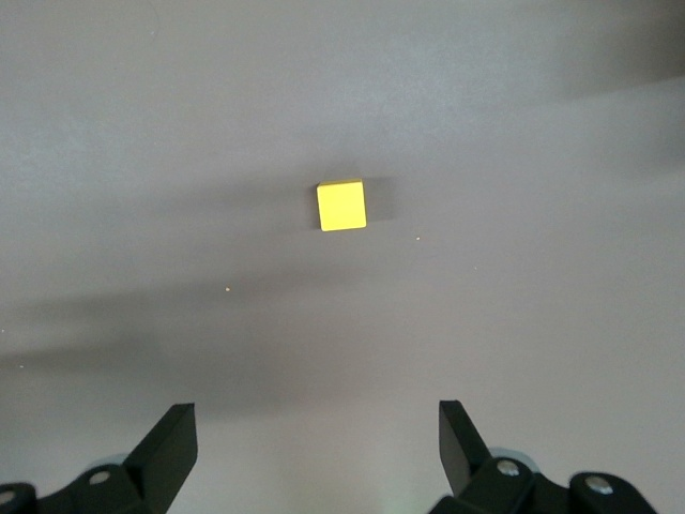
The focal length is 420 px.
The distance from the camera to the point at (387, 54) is 17.6 in.
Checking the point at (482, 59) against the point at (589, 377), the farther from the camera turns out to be the point at (589, 377).
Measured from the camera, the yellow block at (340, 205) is 17.6 in away.
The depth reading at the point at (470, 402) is 22.4 in.
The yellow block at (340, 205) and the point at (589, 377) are 16.3 in apart.
